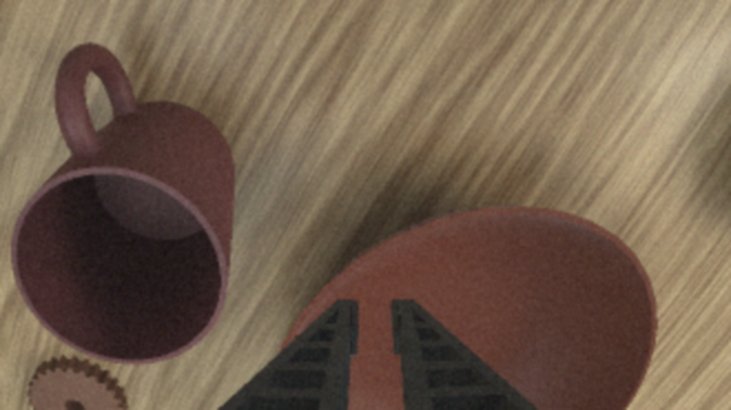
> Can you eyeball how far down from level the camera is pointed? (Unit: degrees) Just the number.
64
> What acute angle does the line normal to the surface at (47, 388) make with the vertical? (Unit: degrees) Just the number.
1
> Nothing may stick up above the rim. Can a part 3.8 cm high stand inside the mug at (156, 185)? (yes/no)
Yes.
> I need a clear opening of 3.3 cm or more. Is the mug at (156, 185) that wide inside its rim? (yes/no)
Yes.
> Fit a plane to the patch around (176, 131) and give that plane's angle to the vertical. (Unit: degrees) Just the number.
2
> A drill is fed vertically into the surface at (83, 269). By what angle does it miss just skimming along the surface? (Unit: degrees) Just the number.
2
